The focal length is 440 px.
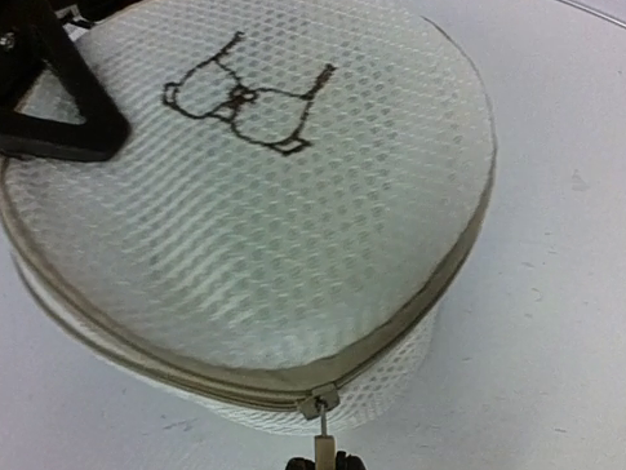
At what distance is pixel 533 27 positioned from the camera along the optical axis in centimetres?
38.8

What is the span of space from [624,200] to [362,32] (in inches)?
9.82

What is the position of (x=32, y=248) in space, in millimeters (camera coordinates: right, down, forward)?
(-83, 3, 114)

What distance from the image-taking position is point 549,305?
24.4 cm

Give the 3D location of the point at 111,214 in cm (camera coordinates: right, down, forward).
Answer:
(-6.0, -0.6, 12.3)

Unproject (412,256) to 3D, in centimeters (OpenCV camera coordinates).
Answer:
(2.6, 0.5, 11.3)

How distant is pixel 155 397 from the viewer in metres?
0.247

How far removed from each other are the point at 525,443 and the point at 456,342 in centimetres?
7.2

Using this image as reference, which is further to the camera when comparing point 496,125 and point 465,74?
point 496,125

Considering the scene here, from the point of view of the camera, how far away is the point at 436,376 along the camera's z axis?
0.233 meters

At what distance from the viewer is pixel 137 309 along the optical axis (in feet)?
0.354

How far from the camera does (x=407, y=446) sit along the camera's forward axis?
216 mm

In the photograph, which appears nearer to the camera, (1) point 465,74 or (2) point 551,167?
(1) point 465,74

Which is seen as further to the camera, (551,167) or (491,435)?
(551,167)

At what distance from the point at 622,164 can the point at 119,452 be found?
0.414m

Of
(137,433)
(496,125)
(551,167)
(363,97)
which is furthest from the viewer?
(496,125)

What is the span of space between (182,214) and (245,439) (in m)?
0.161

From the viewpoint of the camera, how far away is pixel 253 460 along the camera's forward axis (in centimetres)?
22.2

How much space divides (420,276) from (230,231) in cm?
5.2

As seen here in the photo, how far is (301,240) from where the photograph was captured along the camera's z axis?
4.60 inches

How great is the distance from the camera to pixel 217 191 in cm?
12.5

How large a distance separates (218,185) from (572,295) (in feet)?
0.753

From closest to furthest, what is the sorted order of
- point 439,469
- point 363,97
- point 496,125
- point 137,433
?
1. point 363,97
2. point 439,469
3. point 137,433
4. point 496,125
